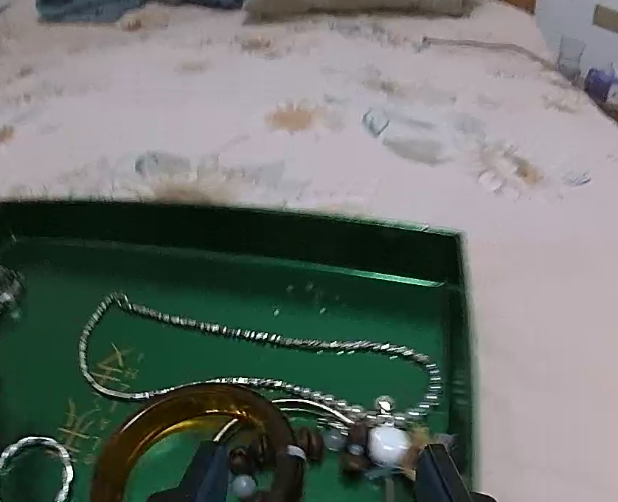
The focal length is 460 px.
Operator: Please tell me the depth of the spot at (300, 432) as seen from the camera. (in metres)
Robot: From the viewpoint of this photo, the spot at (300, 432) is 0.152 m away.
Operator: So how far away from us is the spot at (366, 383) in this picture in metres?
Robot: The distance between the lens and the spot at (366, 383) is 0.181 m.
Operator: Is the spot at (454, 418) or the spot at (308, 172) the nearer one?
Robot: Of the two, the spot at (454, 418) and the spot at (308, 172), the one nearest the camera is the spot at (454, 418).
Operator: camera to the spot at (183, 47) distance pls
(in metres)
Robot: In camera coordinates, the spot at (183, 47) has a depth of 0.799 m.
Operator: Is it the case that the spot at (605, 480) is closer to the camera than the spot at (581, 426)?
Robot: yes
Operator: What distance separates the spot at (581, 426) from the spot at (308, 172) in metres?
Robot: A straight line from the spot at (581, 426) to the spot at (308, 172) would be 0.247 m long.
Operator: How far from the spot at (454, 418) is the spot at (605, 480) in metres?
Robot: The segment joining the spot at (605, 480) and the spot at (454, 418) has a length of 0.071 m.
